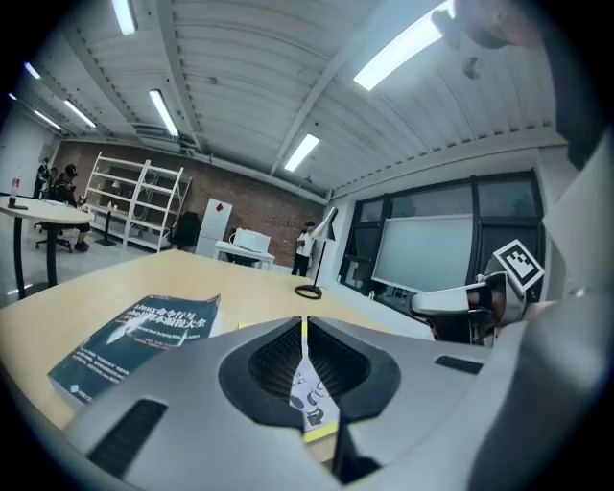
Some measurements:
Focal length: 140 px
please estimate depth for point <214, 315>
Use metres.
About 0.208m
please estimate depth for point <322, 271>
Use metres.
About 3.768m
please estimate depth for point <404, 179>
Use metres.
About 2.169m
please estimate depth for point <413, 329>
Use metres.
About 1.643m
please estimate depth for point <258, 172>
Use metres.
About 3.311m
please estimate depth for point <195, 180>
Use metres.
About 3.026m
